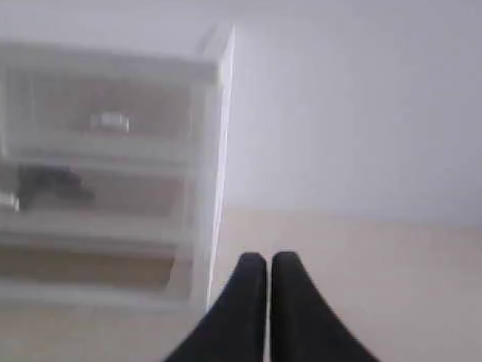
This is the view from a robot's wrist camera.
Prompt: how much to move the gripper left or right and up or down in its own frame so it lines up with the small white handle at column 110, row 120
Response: left by 14.0 cm, then down by 5.9 cm

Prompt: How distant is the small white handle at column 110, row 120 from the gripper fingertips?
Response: 36.0 cm

